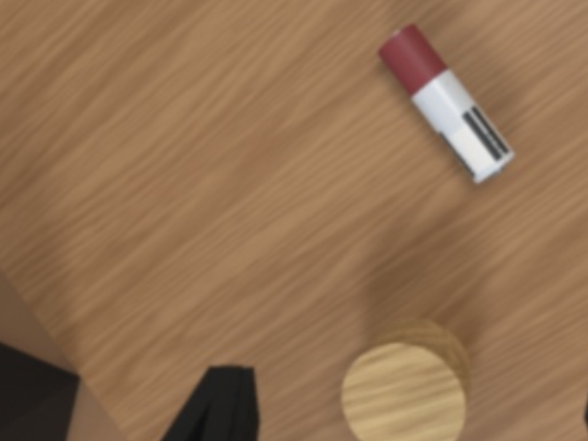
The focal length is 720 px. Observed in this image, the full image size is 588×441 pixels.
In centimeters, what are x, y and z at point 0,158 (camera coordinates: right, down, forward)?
(-10.7, -2.3, 27.9)

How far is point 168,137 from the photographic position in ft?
0.83

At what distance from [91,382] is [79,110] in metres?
0.10

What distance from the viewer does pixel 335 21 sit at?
0.23 m

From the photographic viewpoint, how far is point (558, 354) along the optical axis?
22.5 centimetres

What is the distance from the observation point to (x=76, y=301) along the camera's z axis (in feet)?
0.92

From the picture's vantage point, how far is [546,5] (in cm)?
20.5

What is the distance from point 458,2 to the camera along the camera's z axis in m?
0.21

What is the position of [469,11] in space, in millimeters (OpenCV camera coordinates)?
(53, -63, 213)

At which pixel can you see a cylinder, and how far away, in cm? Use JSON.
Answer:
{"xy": [409, 390], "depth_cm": 22.0}

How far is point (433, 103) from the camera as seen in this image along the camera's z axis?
0.21 metres

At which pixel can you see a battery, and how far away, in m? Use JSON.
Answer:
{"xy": [445, 103], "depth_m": 0.207}

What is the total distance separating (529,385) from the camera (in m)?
0.23
